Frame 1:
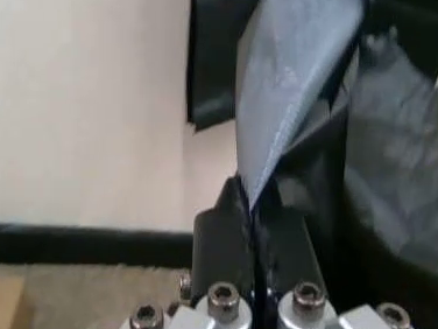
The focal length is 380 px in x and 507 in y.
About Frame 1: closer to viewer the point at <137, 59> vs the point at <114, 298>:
the point at <137, 59>
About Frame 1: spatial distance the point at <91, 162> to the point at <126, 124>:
0.063 m
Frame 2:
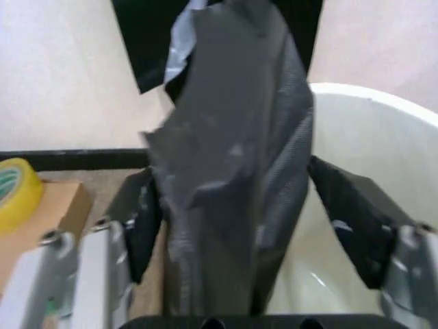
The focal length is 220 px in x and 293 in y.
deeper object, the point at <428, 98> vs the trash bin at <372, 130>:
the point at <428, 98>
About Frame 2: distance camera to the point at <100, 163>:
0.568 m
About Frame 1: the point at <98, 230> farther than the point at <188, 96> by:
0.125 m
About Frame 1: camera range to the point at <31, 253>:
0.524 m
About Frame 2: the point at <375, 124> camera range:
0.240 m
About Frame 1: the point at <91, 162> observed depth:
0.490 m
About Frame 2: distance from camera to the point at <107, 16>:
0.372 m
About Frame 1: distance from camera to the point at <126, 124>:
0.476 m
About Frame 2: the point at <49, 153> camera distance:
0.571 m
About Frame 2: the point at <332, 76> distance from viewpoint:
0.399 m
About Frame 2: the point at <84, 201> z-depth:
0.497 m
